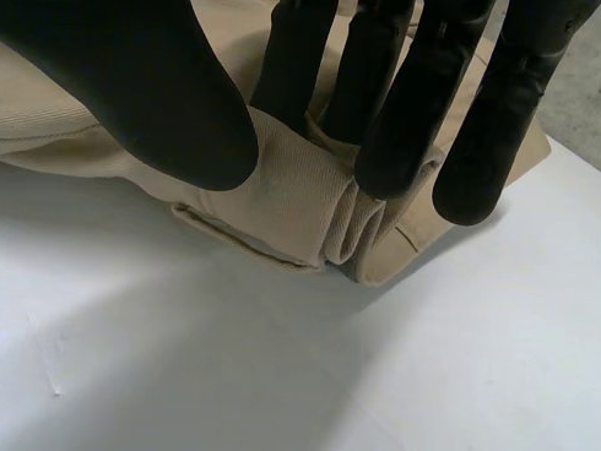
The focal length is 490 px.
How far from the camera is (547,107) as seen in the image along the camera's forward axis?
0.59 metres

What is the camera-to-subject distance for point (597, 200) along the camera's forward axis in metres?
0.50

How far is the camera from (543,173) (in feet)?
1.61

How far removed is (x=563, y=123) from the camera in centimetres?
59.0

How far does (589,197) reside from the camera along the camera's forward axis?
0.49 m

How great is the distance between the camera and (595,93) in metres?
0.56
